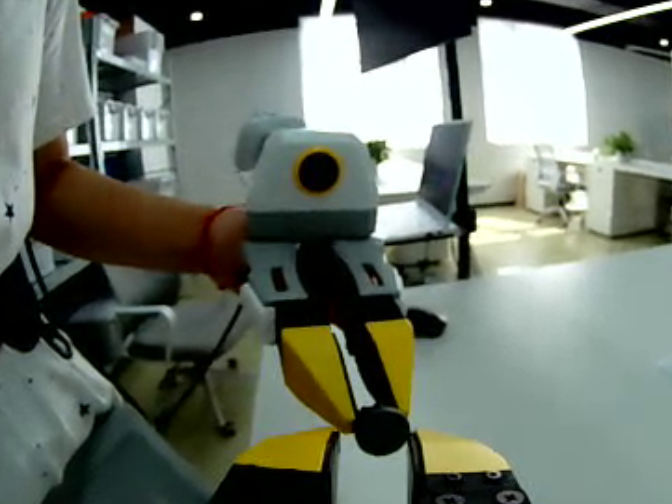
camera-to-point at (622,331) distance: 0.53 m.
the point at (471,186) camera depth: 2.14 m.
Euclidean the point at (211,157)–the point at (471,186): 3.06 m.
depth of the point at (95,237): 0.32 m.
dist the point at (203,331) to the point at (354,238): 1.33 m.
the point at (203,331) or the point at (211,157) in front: The point at (203,331).
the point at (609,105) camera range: 4.32 m.
